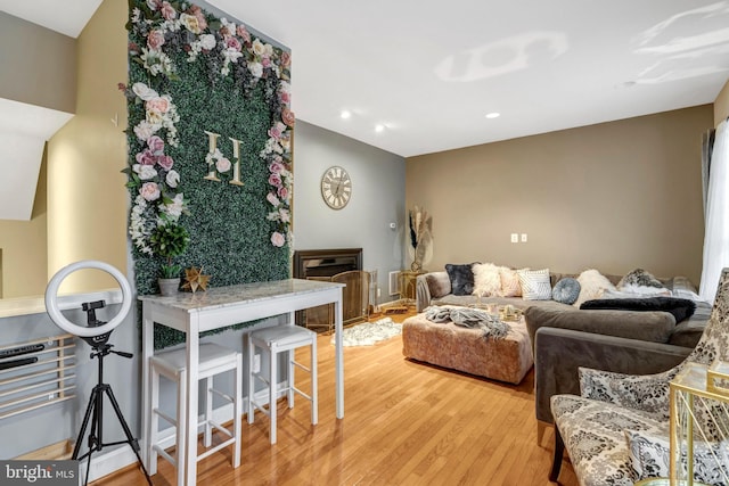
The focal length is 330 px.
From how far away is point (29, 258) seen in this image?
11.3 feet

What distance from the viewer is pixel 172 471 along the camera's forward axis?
1765 millimetres

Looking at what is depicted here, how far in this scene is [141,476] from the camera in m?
1.71

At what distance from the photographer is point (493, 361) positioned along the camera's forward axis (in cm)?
285

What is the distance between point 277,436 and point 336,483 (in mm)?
569

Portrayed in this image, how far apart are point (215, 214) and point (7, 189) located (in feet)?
8.51

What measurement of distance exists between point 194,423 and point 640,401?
2.04 meters

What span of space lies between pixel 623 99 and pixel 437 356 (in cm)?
344

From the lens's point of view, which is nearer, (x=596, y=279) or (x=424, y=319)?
(x=424, y=319)

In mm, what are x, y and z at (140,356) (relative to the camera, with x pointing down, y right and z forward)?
(634, -1245, 1840)

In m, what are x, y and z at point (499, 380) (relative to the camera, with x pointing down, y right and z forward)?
(1.20, 1.17, 2.87)

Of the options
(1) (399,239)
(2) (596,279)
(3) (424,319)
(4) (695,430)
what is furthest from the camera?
(1) (399,239)

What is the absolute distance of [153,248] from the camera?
187 centimetres

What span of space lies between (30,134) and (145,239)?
208cm

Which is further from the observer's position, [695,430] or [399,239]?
[399,239]

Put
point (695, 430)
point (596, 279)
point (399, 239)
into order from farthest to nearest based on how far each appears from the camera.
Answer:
point (399, 239), point (596, 279), point (695, 430)

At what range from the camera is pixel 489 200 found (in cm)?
533

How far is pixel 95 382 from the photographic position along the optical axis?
171 centimetres

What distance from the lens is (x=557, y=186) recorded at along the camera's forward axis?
15.5 ft

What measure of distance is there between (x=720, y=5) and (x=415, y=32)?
6.34 feet

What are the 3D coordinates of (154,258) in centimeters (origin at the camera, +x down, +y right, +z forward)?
(9, -121, 190)

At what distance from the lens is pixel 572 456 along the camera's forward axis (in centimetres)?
125

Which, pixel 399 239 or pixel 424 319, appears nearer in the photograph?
pixel 424 319
